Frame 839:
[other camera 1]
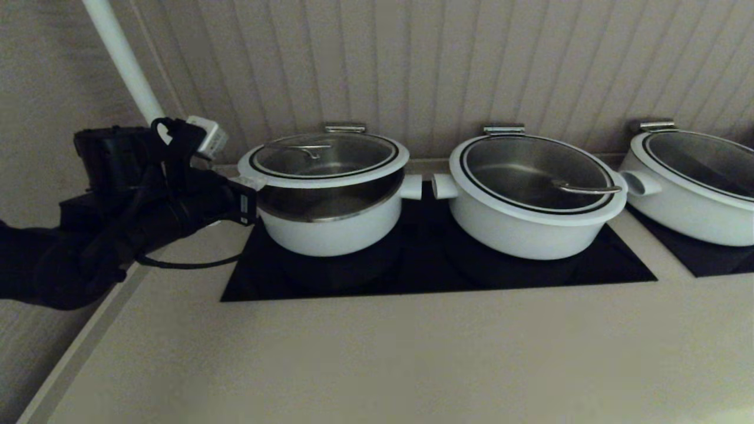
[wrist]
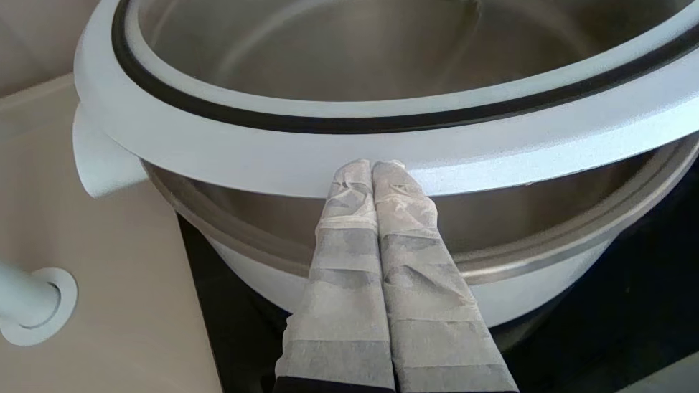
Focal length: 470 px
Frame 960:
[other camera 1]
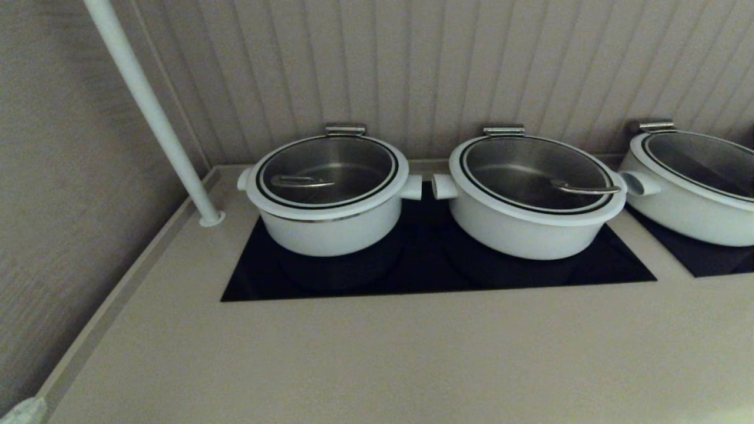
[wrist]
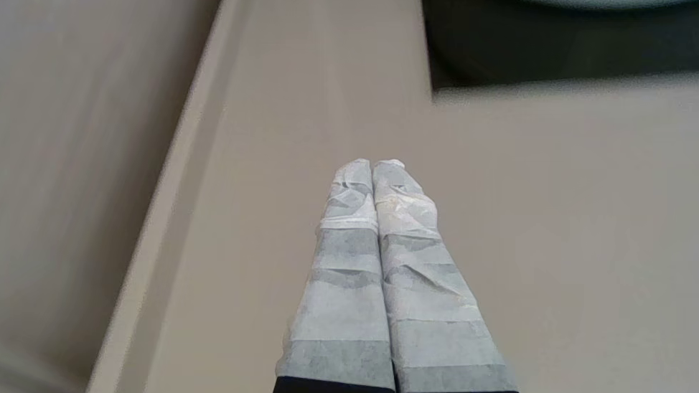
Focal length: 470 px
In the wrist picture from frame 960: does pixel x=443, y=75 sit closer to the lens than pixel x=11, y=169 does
No
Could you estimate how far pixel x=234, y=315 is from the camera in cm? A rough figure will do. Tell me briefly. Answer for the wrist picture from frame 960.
Roughly 28 cm from the viewpoint.
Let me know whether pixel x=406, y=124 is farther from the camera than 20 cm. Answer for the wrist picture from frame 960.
Yes
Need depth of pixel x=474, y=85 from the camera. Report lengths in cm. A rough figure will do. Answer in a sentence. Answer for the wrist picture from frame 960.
I'd say 37 cm.
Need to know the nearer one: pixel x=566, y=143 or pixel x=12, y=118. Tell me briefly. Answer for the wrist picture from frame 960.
Closer: pixel x=12, y=118
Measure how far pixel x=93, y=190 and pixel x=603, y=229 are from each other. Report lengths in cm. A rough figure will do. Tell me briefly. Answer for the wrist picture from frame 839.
About 27 cm.
